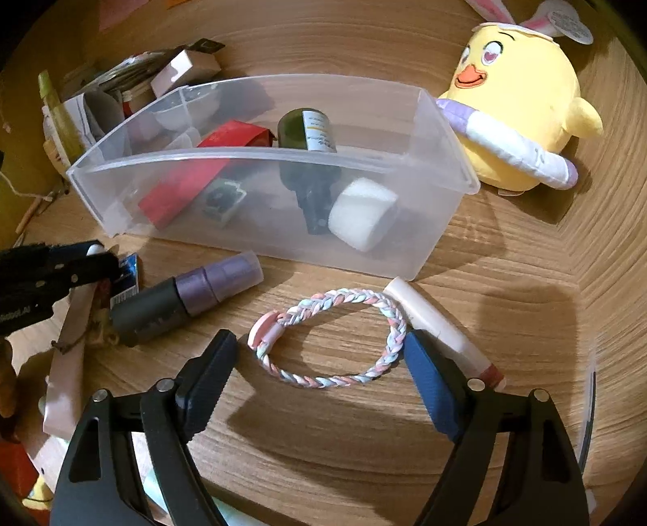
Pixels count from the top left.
- So how far away from us is pixel (277, 276) in this picture in cm? A rough figure will do. Say it as you would aloud.
- fourteen centimetres
- how much behind pixel (382, 479) is pixel (516, 360)
In cm, please. A rough figure will do. Say it as you would aloud.
- three centimetres
- how much farther is pixel (289, 298) compared to pixel (391, 468)
In cm, please. A rough figure will do. Say it as you would aloud.
- five centimetres
- Please estimate how far pixel (526, 271) lies from pixel (289, 298). In cm, please. A rough figure will do. Say it as you would aloud.
- seventeen centimetres
- So how far away from us is pixel (526, 271) in this picture in cm? A rough figure will do. Say it as you would aloud.
- fifteen centimetres
